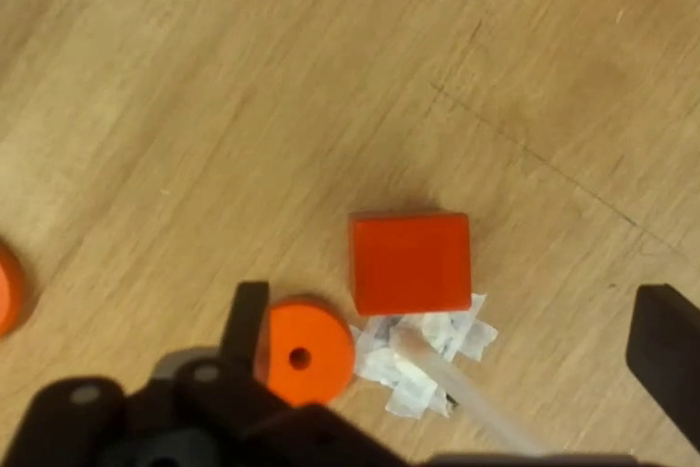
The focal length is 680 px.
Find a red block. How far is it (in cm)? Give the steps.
Location: (408, 250)
Edges: (350, 265), (470, 262)
Size in pixels = √((470 - 350)² + (265 - 262)²) = 120 px
Physical size ≈ 3.4 cm
Distance = focal length × physical size / size in pixels = 680 × 3.4 / 120 = 19.3 cm
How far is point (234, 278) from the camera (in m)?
0.23
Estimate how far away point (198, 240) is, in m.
0.22
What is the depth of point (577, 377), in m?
0.23
